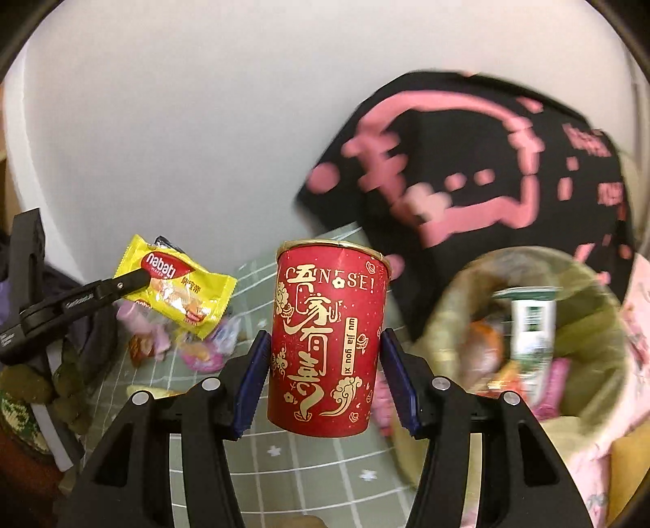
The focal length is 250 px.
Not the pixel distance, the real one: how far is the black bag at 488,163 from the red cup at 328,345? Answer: 31.0 centimeters.
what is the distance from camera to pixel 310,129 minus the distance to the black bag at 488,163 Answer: 5.3 centimeters.
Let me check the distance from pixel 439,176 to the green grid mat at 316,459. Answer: 36.1 centimeters.
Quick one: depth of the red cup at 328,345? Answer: 9.6 centimeters.
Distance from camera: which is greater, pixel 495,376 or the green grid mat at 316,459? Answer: The green grid mat at 316,459.
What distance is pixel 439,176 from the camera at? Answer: 26.4 centimeters.
